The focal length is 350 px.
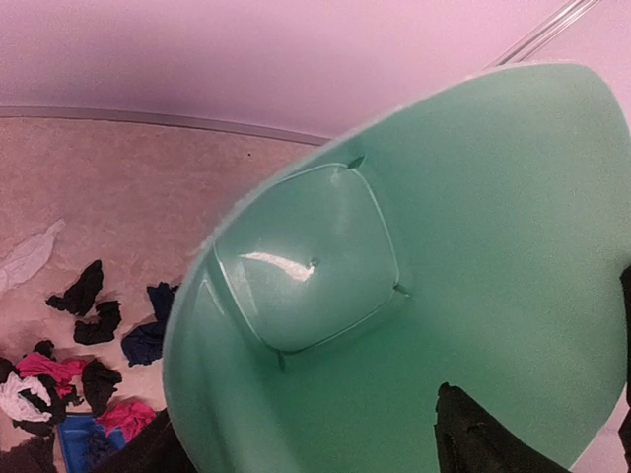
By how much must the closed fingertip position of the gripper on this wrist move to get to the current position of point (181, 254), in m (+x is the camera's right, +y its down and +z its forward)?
(-0.161, -0.030, 0.298)

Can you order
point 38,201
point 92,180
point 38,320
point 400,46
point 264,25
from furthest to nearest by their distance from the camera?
point 400,46
point 264,25
point 92,180
point 38,201
point 38,320

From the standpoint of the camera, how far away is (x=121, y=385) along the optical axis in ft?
0.940

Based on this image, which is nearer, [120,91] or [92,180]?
[92,180]

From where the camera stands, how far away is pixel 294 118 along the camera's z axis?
1.986 feet

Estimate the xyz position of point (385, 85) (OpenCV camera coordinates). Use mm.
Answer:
(126, -280, 593)

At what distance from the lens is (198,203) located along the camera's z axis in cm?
43.8

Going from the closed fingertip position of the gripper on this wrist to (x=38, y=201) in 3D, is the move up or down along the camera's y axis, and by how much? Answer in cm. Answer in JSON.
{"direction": "up", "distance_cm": 9.1}

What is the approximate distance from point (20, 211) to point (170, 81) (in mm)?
266

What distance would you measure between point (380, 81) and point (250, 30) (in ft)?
0.885

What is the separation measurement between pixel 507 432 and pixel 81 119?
1.704 feet

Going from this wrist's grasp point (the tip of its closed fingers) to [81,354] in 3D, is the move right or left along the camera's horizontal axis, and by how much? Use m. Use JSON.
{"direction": "left", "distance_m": 0.232}

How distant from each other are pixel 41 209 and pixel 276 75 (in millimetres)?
377

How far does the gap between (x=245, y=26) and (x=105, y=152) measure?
9.62 inches

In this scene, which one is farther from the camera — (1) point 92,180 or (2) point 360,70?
(2) point 360,70

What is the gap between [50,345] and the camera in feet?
0.837

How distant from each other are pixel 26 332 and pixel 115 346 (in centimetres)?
9.8

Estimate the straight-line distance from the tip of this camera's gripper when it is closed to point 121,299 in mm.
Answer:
312

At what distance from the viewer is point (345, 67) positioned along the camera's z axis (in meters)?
0.521

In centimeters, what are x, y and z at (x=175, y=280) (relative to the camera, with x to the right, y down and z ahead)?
(-16.0, 4.9, 37.4)

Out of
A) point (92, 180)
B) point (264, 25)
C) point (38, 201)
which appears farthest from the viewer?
point (264, 25)

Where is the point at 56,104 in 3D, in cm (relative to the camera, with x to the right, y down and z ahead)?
(-36.0, -18.3, 36.5)

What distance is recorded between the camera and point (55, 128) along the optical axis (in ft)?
1.145

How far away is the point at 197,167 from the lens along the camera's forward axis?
1.515 ft

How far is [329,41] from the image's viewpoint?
0.459 metres

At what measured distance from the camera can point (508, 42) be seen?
1.788 ft

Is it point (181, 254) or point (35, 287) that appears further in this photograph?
point (181, 254)
